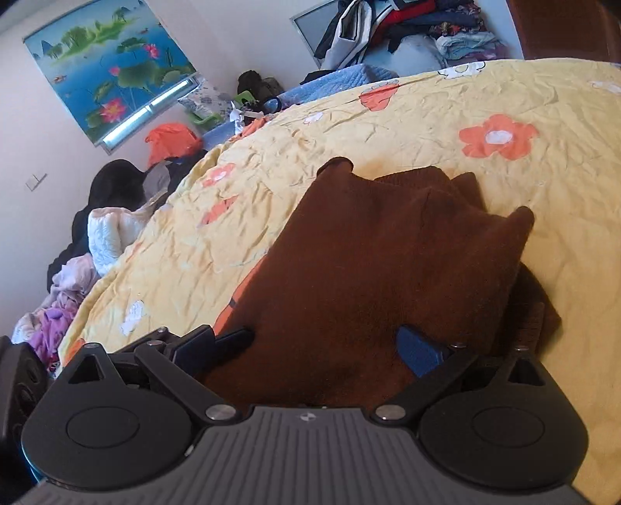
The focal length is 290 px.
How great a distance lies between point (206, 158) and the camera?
74.7 centimetres

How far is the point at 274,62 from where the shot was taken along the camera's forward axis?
7.811 ft

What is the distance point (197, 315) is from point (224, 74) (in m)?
3.055

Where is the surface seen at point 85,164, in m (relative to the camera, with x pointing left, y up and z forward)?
(1.752, 0.762, 1.677)

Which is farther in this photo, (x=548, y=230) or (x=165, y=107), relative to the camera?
(x=165, y=107)

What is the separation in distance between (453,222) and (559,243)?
0.281 feet

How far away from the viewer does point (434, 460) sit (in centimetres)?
4.2

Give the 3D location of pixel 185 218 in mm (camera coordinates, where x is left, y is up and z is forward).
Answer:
(255, 90, 558)

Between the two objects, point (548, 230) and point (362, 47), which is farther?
point (362, 47)

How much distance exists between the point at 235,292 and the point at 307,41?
8.602ft

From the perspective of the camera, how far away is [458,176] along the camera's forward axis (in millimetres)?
232

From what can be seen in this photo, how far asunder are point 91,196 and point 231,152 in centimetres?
65.8

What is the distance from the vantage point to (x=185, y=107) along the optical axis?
2189 mm

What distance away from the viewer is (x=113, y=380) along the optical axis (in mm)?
62

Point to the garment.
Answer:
[373,264]

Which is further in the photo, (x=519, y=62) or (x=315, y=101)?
(x=315, y=101)

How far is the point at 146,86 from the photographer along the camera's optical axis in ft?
6.242

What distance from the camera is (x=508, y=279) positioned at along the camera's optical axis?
4.65 inches

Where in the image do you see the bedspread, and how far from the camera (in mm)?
[427, 124], 340 mm
